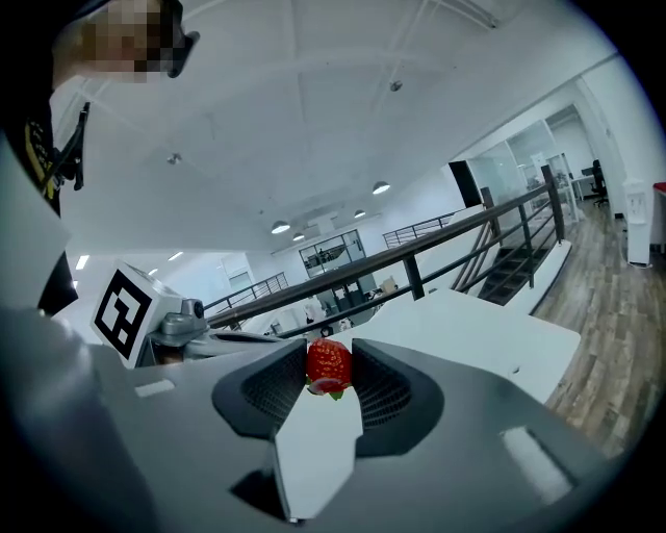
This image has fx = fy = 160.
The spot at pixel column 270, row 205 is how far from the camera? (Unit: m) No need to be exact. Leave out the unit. 4.77
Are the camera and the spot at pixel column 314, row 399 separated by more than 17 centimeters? yes
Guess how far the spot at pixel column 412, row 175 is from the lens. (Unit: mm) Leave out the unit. 4097
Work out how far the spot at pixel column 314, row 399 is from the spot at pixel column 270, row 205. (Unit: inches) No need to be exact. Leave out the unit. 211
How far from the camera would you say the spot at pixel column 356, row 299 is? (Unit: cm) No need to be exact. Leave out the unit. 745
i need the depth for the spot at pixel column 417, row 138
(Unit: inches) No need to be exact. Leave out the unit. 123
